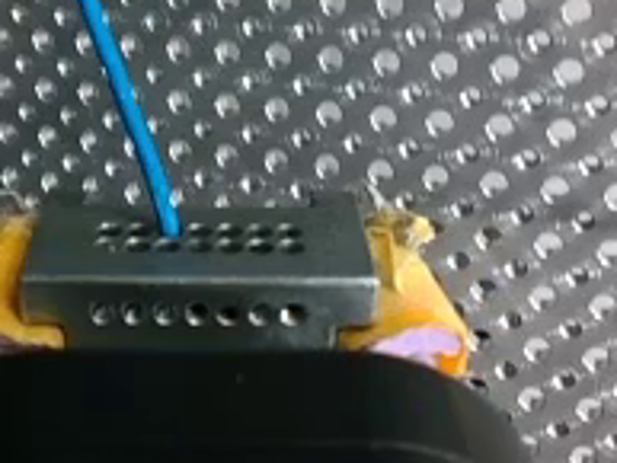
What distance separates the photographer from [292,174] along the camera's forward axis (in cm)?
36.7

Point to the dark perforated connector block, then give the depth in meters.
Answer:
(193, 292), 0.111 meters

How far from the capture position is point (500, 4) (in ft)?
1.076

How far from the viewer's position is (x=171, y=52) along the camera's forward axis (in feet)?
1.205

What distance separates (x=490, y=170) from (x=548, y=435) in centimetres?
10.3

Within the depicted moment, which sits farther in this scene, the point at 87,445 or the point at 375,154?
the point at 375,154

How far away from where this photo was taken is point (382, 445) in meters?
0.080

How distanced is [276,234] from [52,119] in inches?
11.54

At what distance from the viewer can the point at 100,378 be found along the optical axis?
84mm

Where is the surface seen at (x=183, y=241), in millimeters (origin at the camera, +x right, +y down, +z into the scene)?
(-15, 1, 118)

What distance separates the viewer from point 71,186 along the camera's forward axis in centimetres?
39.9

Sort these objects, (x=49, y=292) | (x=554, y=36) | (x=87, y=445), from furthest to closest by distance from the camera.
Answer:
1. (x=554, y=36)
2. (x=49, y=292)
3. (x=87, y=445)

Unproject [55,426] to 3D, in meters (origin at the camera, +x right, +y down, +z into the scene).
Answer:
(-0.021, 0.016, 0.078)

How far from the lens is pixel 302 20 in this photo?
348 mm

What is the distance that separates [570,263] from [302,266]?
9.89 inches

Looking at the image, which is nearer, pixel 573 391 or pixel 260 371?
pixel 260 371

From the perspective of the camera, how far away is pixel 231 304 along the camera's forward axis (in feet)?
0.368

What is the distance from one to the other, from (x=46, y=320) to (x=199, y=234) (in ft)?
0.072
